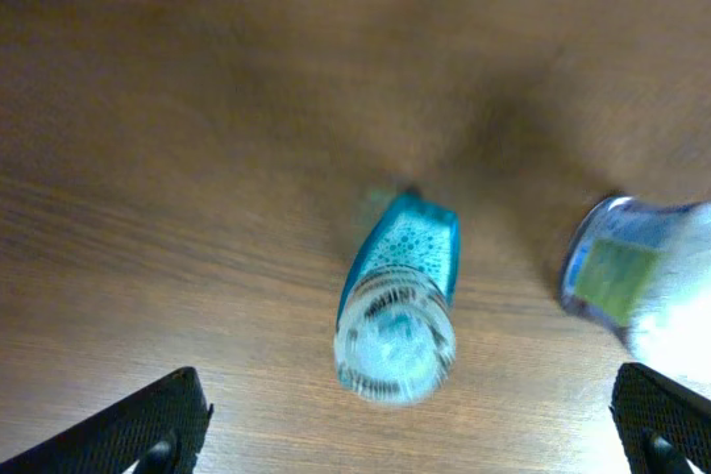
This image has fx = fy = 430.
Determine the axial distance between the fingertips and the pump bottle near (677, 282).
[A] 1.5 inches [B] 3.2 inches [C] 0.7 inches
[B]
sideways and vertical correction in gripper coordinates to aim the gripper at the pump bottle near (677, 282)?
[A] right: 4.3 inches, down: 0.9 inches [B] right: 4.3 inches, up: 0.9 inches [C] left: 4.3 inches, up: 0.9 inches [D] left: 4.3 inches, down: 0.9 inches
[A]
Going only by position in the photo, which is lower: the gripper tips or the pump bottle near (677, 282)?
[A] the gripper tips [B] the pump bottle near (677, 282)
[A]
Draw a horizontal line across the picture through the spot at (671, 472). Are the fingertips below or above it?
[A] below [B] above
[B]
